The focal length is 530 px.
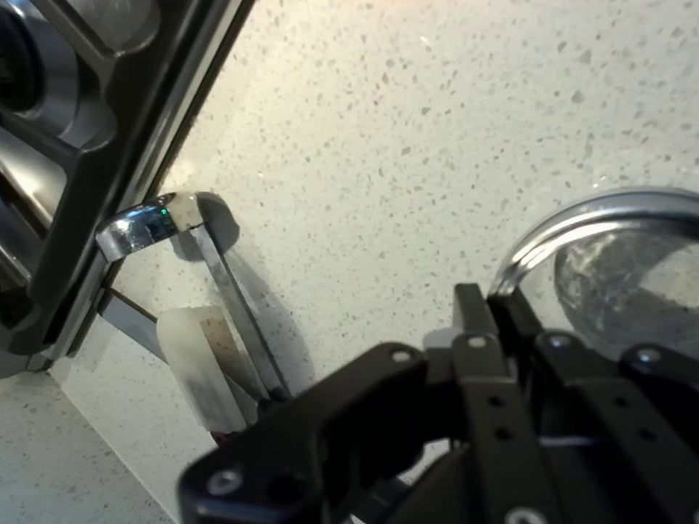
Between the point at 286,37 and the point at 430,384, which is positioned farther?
the point at 286,37

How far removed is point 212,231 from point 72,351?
0.214 m

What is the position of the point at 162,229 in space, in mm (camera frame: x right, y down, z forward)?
(-97, -17, 285)

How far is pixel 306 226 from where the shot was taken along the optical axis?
283 millimetres

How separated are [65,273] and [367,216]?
0.210 meters

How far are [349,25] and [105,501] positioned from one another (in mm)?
415

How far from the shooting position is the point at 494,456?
8.1 cm

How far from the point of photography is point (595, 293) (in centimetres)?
21.2

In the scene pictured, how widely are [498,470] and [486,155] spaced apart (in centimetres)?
16.7

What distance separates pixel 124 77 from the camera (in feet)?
0.847

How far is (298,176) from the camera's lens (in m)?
0.274

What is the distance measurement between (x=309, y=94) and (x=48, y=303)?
24.2 cm

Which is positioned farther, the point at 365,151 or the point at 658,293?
the point at 365,151

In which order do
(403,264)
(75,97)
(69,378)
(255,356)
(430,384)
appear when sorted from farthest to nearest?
(69,378) → (75,97) → (255,356) → (403,264) → (430,384)

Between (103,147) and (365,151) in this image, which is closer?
(365,151)

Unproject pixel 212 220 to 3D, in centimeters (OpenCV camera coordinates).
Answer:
(-7.9, -2.4, 31.7)

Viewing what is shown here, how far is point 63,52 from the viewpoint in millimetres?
368

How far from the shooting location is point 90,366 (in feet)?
1.457

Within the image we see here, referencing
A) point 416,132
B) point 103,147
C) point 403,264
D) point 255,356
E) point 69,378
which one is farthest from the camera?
point 69,378

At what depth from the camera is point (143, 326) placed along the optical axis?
0.380 metres

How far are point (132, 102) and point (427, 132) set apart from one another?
5.79 inches

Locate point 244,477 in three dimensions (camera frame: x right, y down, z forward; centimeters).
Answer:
(-1.7, 3.4, 8.6)

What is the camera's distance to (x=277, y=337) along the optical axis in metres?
0.324
